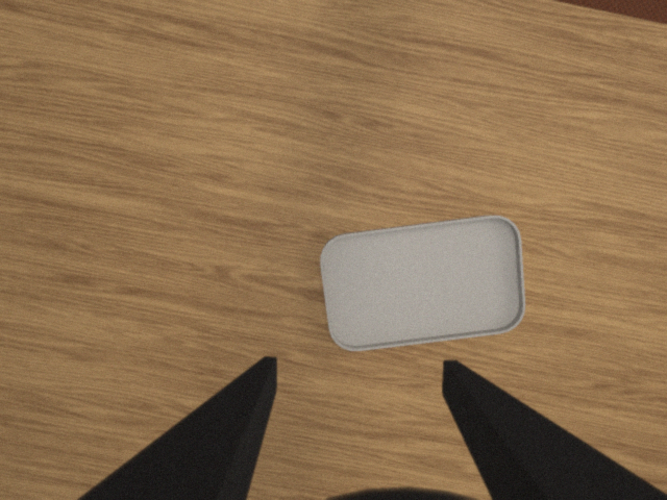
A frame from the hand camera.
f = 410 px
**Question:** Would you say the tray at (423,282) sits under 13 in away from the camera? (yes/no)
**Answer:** No

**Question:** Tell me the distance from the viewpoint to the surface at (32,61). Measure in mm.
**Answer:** Approximately 398 mm.

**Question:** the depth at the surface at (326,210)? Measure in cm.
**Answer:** 41.8 cm from the camera.

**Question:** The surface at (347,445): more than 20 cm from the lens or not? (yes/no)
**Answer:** Yes

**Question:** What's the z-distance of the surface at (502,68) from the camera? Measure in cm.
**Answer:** I'd estimate 39.9 cm.

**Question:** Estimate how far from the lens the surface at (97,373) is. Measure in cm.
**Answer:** 44.2 cm, roughly.

